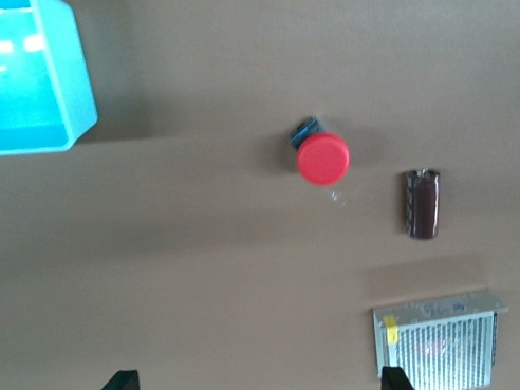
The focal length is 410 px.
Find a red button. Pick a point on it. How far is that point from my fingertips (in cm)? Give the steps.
Where the fingertips would meet: at (262, 378), depth: about 16.4 cm
Red button: at (323, 158), depth: about 29.3 cm
Forward = object depth - fingertip depth = 29.3 - 16.4 = 12.9 cm
Right of the fingertips: about 3.5 cm
Down from the fingertips: about -10.9 cm
Distance = sqrt(forward^2 + right^2 + down^2) = sqrt(12.9^2 + 3.5^2 + (-10.9)^2) = 17.2 cm
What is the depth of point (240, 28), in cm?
32.6
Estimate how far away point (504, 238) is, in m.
0.413
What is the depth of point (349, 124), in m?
0.361
